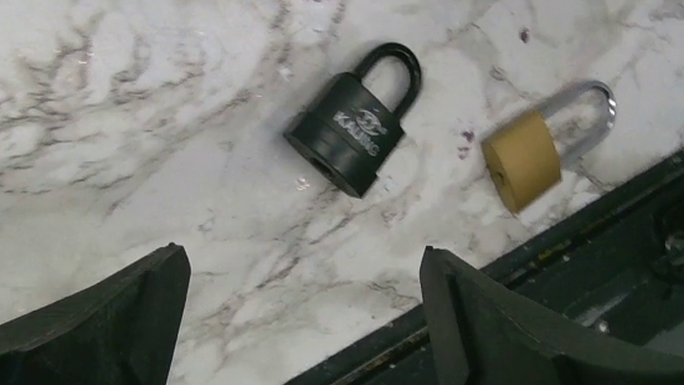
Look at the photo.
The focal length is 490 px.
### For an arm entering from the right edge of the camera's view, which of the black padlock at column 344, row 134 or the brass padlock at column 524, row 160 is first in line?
the brass padlock

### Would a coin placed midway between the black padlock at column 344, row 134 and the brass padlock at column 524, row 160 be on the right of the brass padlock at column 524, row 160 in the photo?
no

